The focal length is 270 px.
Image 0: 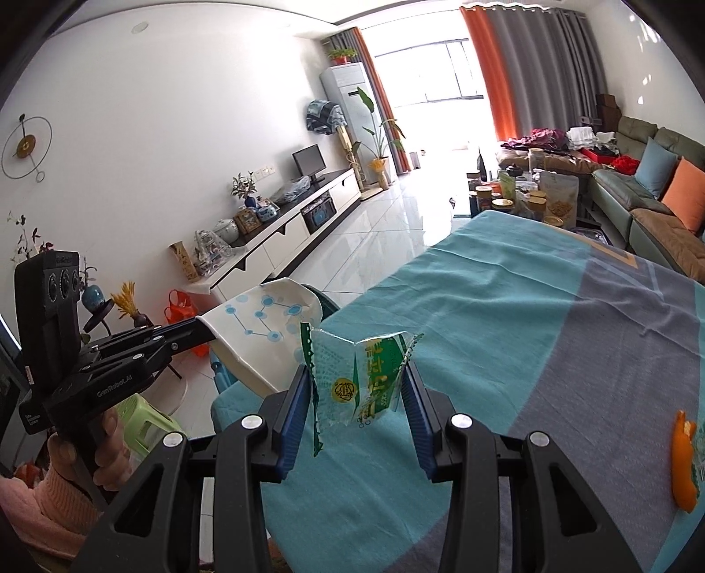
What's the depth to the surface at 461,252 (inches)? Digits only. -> 11.7
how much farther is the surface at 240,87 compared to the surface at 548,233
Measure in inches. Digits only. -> 54.9
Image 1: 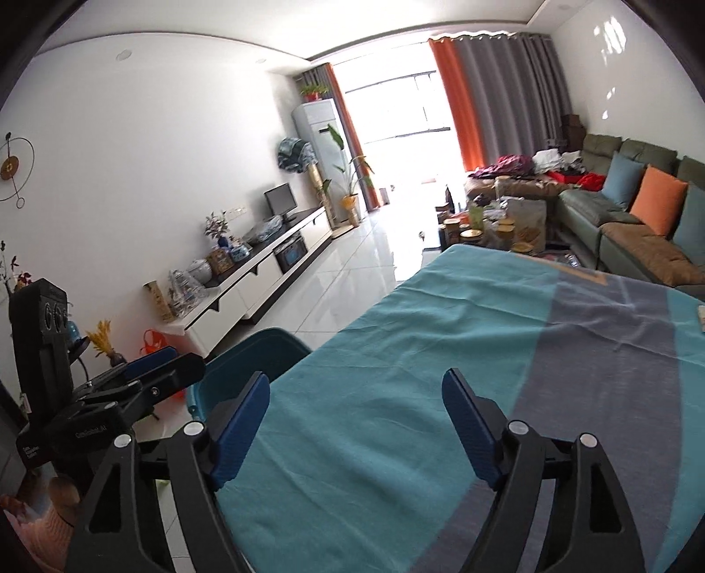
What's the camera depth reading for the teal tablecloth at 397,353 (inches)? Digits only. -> 9.8
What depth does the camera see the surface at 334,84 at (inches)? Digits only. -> 108.2
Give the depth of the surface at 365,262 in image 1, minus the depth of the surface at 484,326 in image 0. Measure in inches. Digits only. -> 82.8
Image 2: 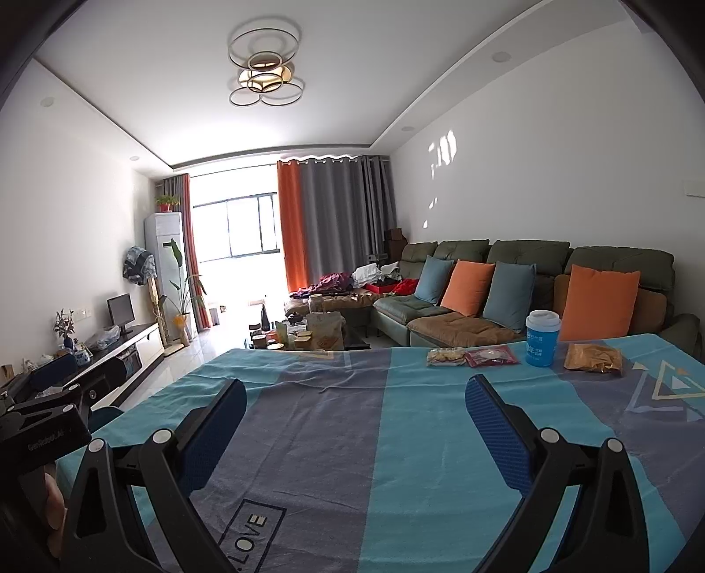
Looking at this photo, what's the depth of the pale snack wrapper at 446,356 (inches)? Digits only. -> 15.7
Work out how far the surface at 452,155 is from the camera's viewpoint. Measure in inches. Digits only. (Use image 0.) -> 132.4
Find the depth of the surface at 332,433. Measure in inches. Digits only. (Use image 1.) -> 7.5
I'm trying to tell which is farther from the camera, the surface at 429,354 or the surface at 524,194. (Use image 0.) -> surface at 524,194
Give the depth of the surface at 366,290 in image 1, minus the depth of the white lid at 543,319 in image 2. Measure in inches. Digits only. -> 62.6
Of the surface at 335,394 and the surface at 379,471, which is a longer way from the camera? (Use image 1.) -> surface at 335,394
